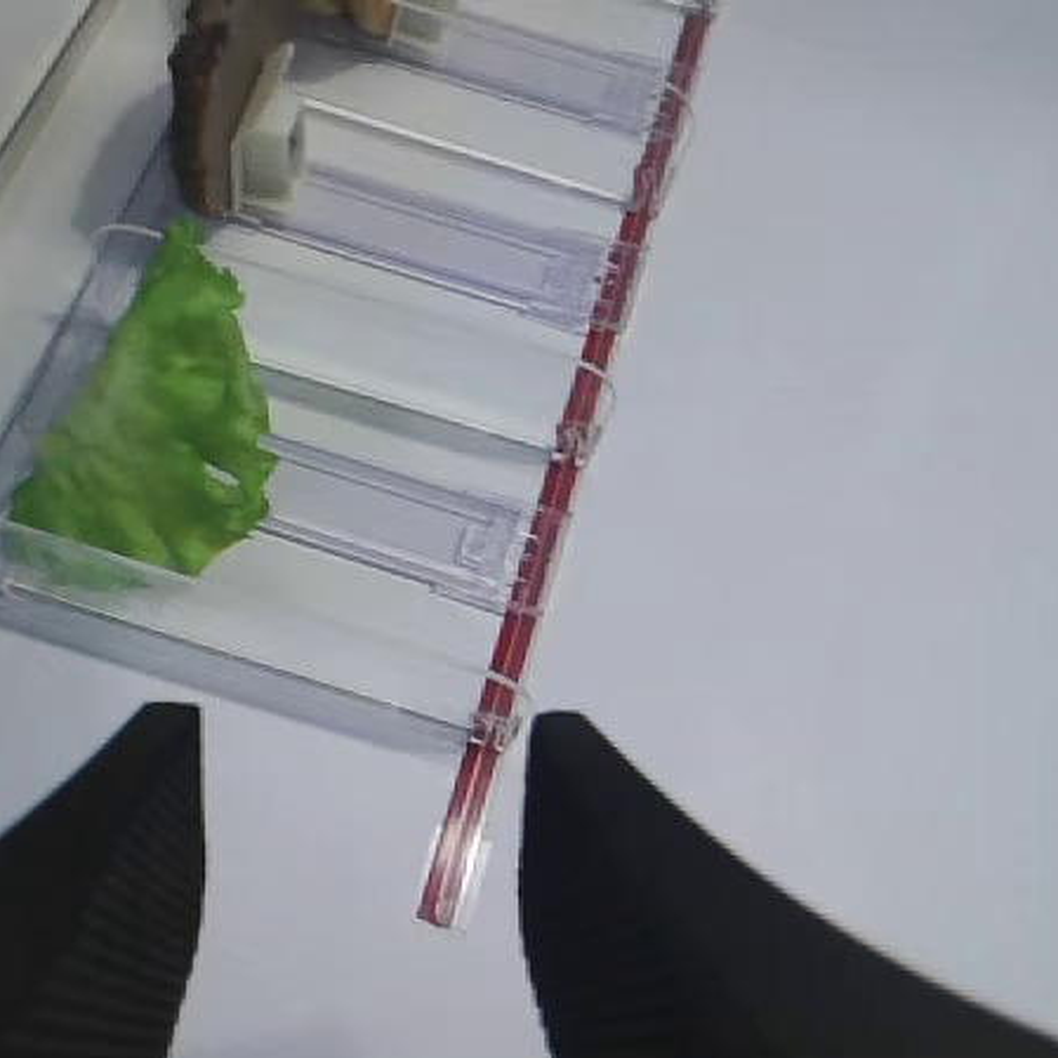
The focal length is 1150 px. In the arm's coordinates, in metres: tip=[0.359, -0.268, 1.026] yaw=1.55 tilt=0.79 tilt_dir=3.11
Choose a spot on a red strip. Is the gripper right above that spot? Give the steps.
Red strip: pixel (517, 637)
Where the gripper would land: (362, 937)
Offset right in the image ≈ 0.050 m
Offset up in the image ≈ 0.092 m
Image right, in the arm's axes = (cos(yaw), sin(yaw)) = (cos(1.55), sin(1.55)) = (0.021, 1.000)
Image up, in the arm's axes = (-sin(yaw), cos(yaw)) = (-1.000, 0.021)
Move = offset right × image right + offset up × image up = 0.050 × (0.021, 1.000) + 0.092 × (-1.000, 0.021) = (-0.091, 0.052) m
New position = tip + move = (0.359, -0.268) + (-0.091, 0.052) = (0.268, -0.216) m
Distance to move = √((-0.091)² + 0.052²) = 0.105 m
Lined up (within 0.02 m)? 0.105 ≥ 0.02, so no
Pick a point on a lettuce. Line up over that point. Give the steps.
Lettuce: pixel (154, 470)
Where the gripper would land: (362, 937)
Offset right in the image ≈ -0.062 m
Offset up in the image ≈ 0.123 m
Image right, in the arm's axes = (cos(yaw), sin(yaw)) = (cos(1.55), sin(1.55)) = (0.021, 1.000)
Image up, in the arm's axes = (-sin(yaw), cos(yaw)) = (-1.000, 0.021)
Move = offset right × image right + offset up × image up = -0.062 × (0.021, 1.000) + 0.123 × (-1.000, 0.021) = (-0.124, -0.059) m
New position = tip + move = (0.359, -0.268) + (-0.124, -0.059) = (0.235, -0.327) m
Distance to move = √((-0.124)² + (-0.059)²) = 0.137 m
Lined up to begin with (within 0.02 m)? 0.137 ≥ 0.02, so no
